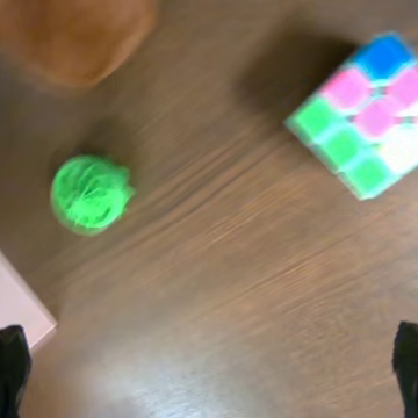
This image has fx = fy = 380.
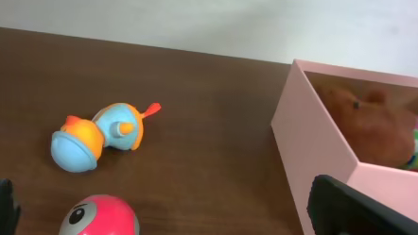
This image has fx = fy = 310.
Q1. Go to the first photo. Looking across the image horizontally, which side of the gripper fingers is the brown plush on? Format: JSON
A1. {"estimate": "left"}

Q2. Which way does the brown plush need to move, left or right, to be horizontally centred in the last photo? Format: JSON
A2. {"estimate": "left"}

